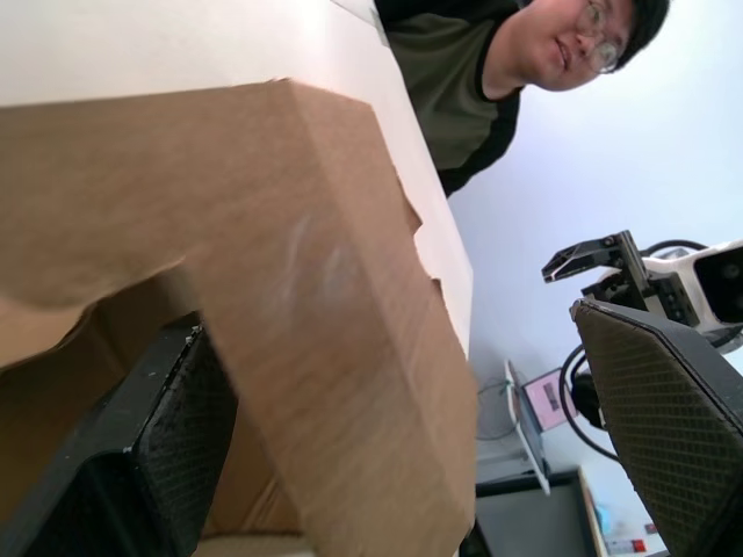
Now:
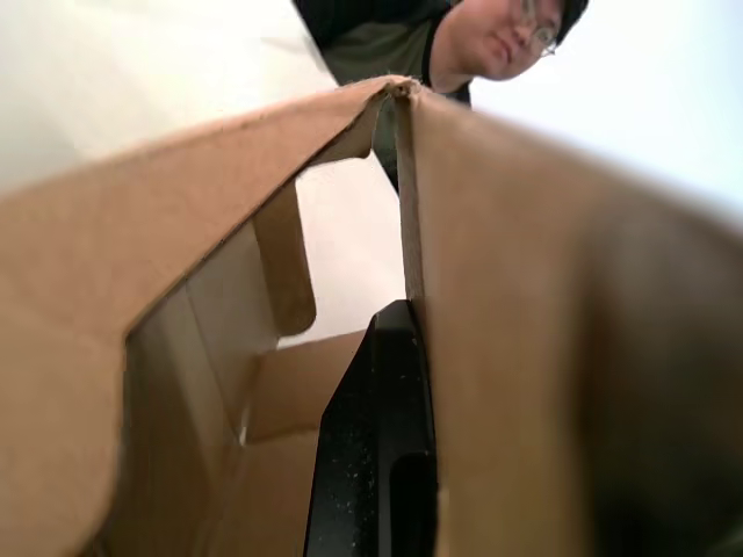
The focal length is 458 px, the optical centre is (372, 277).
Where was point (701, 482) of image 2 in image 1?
on the gripper
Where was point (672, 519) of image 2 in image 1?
out of view
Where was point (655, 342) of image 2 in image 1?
out of view
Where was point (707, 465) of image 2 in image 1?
on the gripper
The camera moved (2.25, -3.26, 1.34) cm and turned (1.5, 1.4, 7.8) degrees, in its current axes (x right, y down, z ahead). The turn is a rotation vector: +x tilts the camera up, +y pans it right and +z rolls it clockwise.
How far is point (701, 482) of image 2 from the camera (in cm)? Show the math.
Match in image 1: it moves with the camera, so can't triangulate
Depth ~ 4.3 cm
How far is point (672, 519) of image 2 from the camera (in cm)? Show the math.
Match in image 1: out of view, so can't triangulate
Depth ~ 4.5 cm
